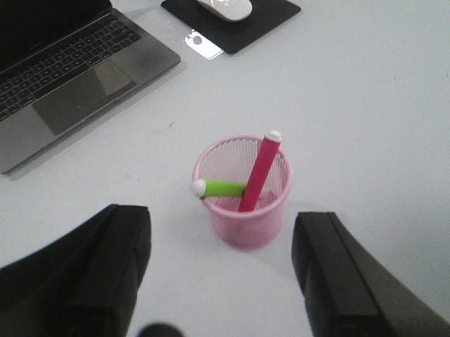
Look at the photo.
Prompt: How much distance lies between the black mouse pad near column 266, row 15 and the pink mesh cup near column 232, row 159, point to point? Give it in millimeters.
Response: 342 millimetres

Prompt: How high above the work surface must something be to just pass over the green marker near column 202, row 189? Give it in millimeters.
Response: 114 millimetres

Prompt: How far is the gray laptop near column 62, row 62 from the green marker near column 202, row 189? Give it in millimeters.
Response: 408 millimetres

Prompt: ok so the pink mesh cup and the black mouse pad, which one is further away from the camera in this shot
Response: The black mouse pad

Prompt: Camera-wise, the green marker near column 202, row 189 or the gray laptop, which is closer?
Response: The green marker

